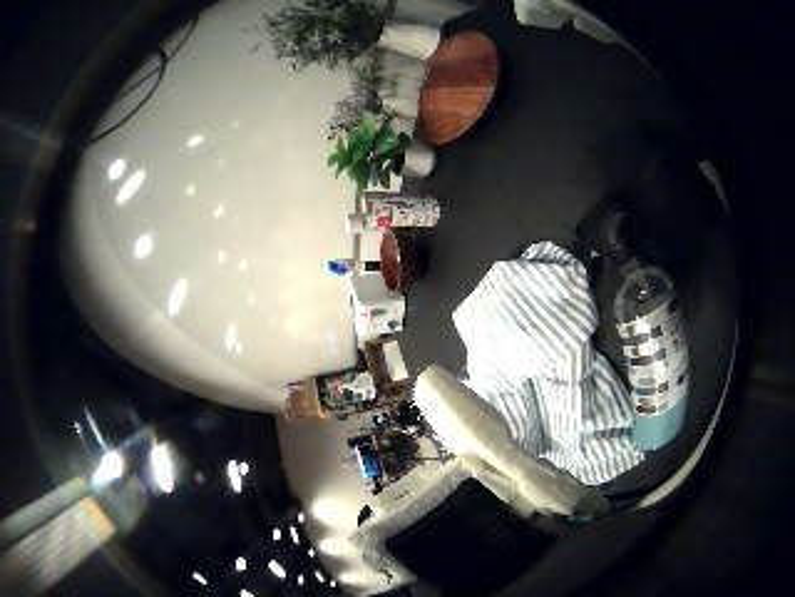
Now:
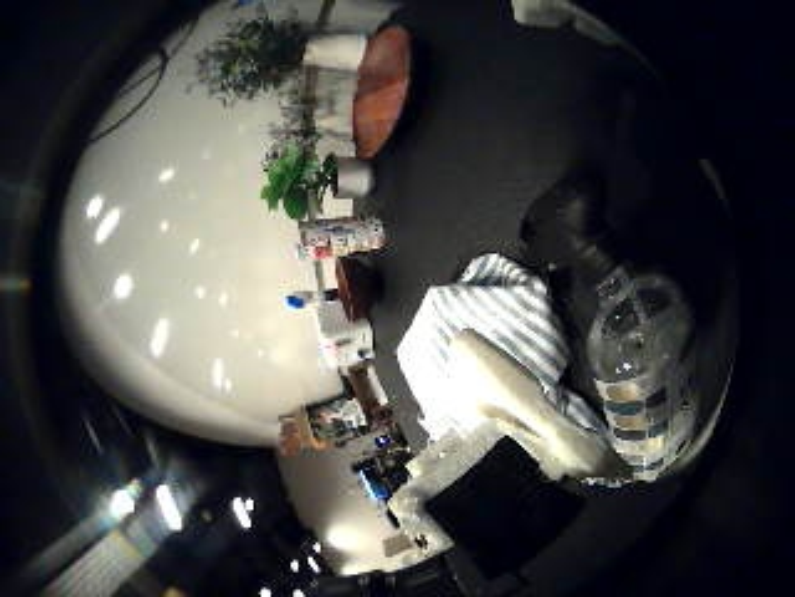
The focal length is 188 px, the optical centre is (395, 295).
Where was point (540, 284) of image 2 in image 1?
[582, 268]
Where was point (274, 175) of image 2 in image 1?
[349, 143]
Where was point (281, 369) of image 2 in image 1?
[301, 336]
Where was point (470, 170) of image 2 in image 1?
[537, 174]
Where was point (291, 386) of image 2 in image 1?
[307, 354]
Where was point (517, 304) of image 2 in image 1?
[567, 278]
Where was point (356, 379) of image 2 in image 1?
[373, 352]
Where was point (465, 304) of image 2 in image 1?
[530, 274]
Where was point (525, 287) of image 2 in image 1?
[573, 267]
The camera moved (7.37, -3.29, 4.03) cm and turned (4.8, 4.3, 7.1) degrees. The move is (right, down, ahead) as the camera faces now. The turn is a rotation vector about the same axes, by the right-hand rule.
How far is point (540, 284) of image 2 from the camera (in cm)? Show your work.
Match in image 1: (582, 268)
Lens distortion: too large to triangulate
Depth by eye ≈ 12.4 cm
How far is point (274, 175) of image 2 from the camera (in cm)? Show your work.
Match in image 1: (349, 143)
Lens distortion: too large to triangulate
Depth by eye ≈ 28.9 cm
